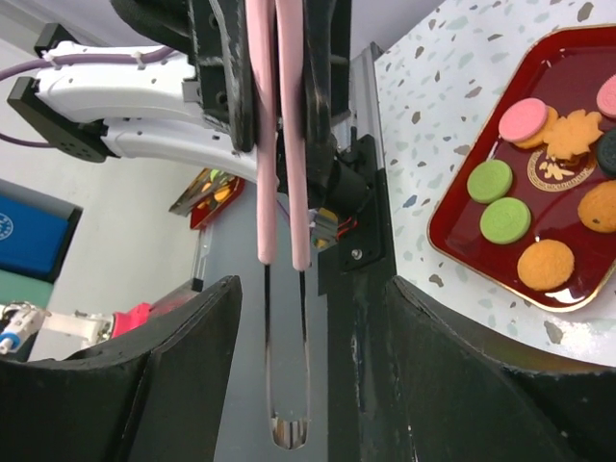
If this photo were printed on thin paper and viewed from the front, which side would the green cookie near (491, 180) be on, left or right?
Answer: Right
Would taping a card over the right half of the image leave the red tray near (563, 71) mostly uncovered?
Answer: No
